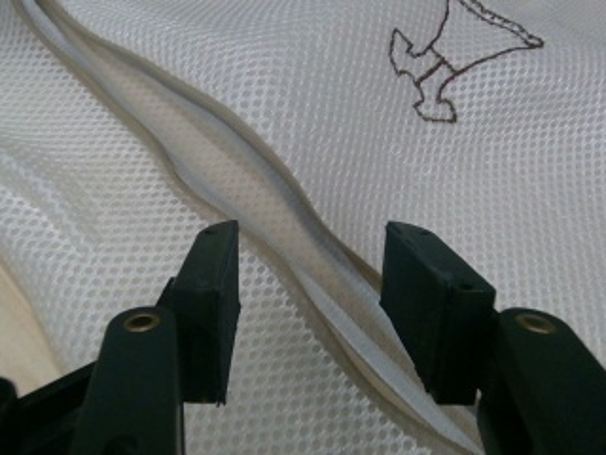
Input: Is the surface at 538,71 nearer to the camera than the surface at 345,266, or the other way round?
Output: the surface at 345,266
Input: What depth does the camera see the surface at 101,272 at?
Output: about 135mm
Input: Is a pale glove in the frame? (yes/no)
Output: no
